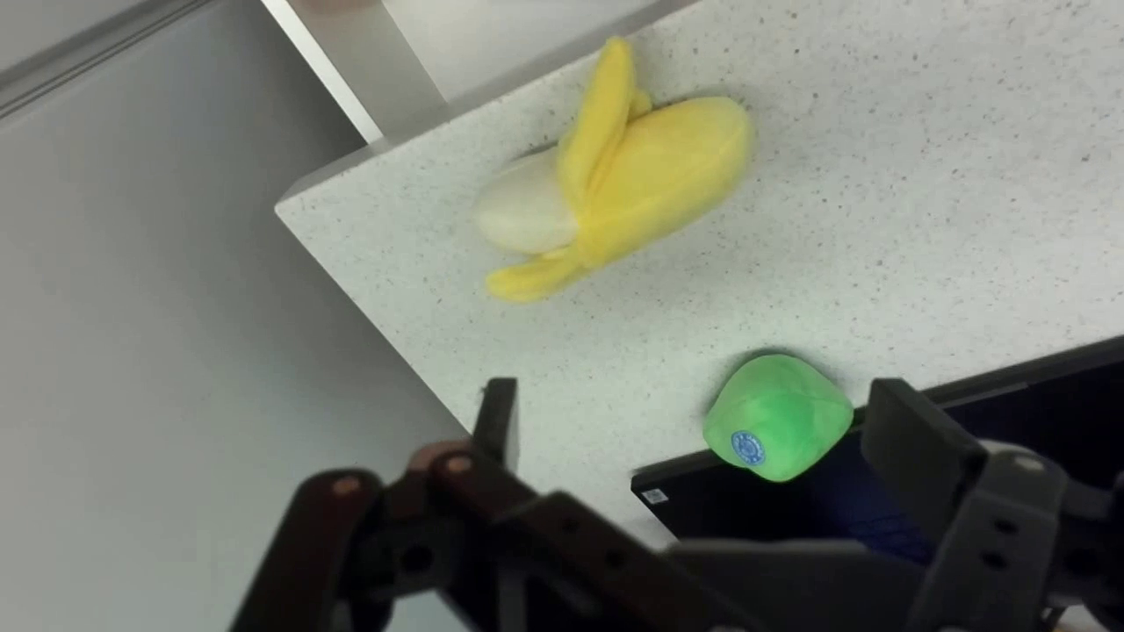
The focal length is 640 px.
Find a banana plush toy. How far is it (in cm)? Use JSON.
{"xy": [667, 180], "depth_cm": 25.4}
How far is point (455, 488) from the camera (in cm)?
10.9
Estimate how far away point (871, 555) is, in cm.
9.3
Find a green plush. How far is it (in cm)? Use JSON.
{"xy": [776, 417], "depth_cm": 33.5}
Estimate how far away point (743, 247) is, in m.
0.322
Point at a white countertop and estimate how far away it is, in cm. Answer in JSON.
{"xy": [921, 219], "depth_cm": 29.7}
